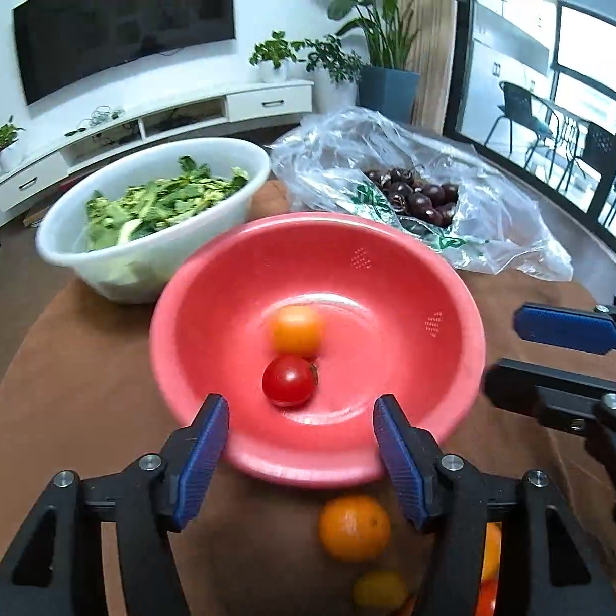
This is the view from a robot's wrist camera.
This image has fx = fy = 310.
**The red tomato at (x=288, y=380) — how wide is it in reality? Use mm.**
32 mm

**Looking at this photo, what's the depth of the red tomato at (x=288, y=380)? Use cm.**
18.0 cm

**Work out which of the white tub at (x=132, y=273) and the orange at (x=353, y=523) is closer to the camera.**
the orange

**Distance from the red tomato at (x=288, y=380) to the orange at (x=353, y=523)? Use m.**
0.089 m

